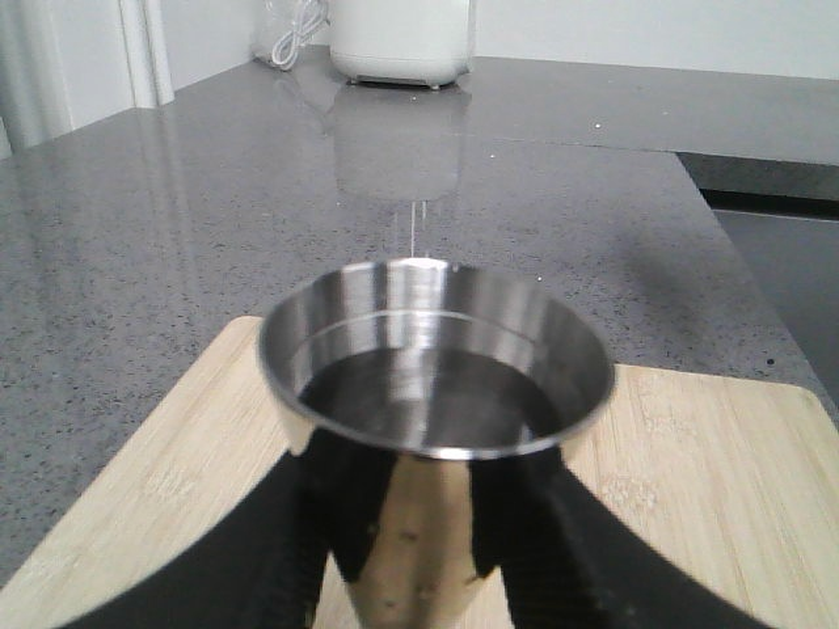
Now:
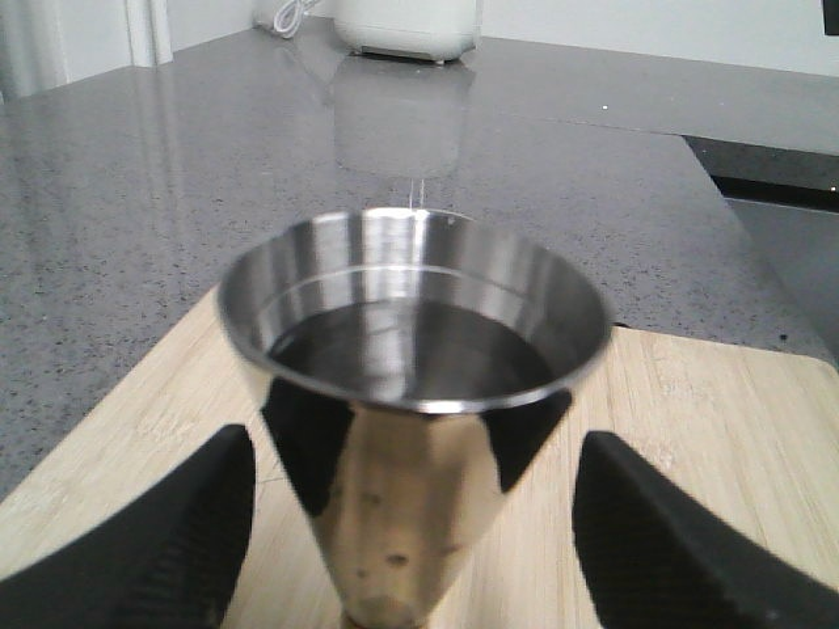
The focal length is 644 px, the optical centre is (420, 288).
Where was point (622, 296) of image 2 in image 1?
[612, 326]
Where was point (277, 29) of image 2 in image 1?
[275, 62]
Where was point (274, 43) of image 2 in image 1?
[273, 76]
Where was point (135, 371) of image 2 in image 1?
[140, 431]
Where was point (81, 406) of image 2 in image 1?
[91, 466]
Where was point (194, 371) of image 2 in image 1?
[196, 428]
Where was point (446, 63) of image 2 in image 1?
[441, 88]
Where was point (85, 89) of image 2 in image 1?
[90, 136]
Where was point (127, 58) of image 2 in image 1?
[130, 100]
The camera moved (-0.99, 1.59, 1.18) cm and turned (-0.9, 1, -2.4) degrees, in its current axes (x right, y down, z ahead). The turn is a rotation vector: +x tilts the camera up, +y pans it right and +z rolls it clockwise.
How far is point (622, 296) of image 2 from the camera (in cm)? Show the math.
Same point in image 1: (612, 326)
Lens distortion: small
Corrected for the turn = (612, 326) rotated by (0.9, -1, 2.4) degrees = (598, 323)
Disparity in y = 323 - 296 = 27 px
Pixels from centre = 323 - 288 = 35 px
Depth = (focal length × move down - pixels from centre × move ahead) / disparity = (644 × 1.59 - 35 × 1.18) / 27 = (1023.96 - 41.3) / 27 = 982.66 / 27 = 36.4 cm
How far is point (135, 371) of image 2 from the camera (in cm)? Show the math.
Same point in image 1: (140, 431)
Lens distortion: small
Corrected for the turn = (140, 431) rotated by (0.9, -1, 2.4) degrees = (122, 409)
Disparity in y = 409 - 371 = 38 px
Pixels from centre = 409 - 288 = 121 px
Depth = (focal length × move down - pixels from centre × move ahead) / disparity = (644 × 1.59 - 121 × 1.18) / 38 = (1023.96 - 142.78) / 38 = 881.18 / 38 = 23.2 cm
